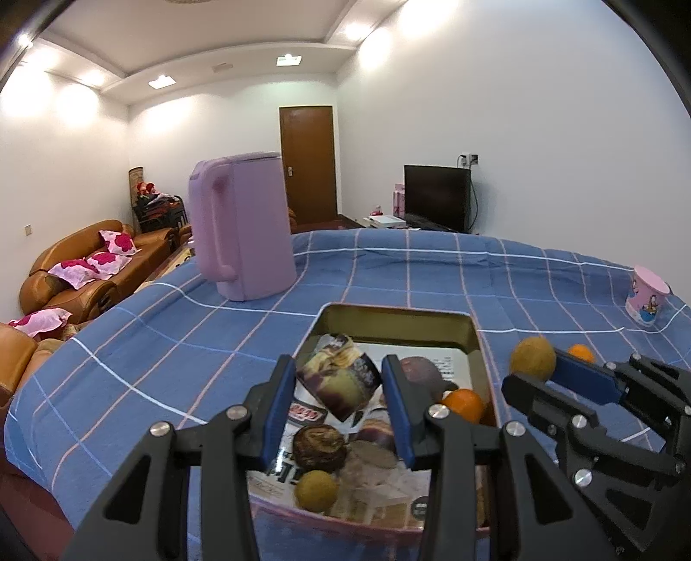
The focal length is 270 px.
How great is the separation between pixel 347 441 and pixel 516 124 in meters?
1.648

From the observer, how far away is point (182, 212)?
337.6cm

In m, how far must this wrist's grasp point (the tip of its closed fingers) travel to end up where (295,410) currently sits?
0.091

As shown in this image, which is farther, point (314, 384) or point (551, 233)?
point (551, 233)

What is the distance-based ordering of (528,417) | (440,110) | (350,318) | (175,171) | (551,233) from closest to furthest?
(528,417) < (350,318) < (551,233) < (440,110) < (175,171)

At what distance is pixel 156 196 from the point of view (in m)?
2.973

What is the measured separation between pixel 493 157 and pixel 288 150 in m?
3.355

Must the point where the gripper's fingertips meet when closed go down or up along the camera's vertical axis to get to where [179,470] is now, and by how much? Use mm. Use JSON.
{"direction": "down", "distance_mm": 19}

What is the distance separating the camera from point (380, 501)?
4.99 inches

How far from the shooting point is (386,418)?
153mm

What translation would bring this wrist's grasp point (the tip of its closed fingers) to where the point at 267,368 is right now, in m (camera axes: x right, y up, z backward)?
(-0.068, -0.036, -0.110)

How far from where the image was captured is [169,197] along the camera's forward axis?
10.088 ft

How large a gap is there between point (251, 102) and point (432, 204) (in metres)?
3.432

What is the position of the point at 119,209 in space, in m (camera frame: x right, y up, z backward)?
(-3.216, 1.256, -2.744)

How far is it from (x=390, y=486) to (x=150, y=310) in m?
0.363

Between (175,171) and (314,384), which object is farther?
(175,171)

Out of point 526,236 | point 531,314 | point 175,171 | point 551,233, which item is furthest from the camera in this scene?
point 175,171

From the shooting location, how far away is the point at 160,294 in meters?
0.346

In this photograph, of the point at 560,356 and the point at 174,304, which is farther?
the point at 174,304

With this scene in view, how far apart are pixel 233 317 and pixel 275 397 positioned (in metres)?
0.271

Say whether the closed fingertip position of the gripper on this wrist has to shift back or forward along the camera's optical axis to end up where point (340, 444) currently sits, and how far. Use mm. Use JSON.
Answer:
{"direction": "forward", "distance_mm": 20}

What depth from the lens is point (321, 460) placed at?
0.460 ft

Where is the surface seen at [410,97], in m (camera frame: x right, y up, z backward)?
(0.647, 1.777, -1.823)

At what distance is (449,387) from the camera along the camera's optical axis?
0.186m

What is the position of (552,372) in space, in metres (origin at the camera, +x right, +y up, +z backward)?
(0.112, -0.040, -0.100)

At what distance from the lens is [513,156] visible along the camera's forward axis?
109.3cm

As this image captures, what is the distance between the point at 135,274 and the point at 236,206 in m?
2.220
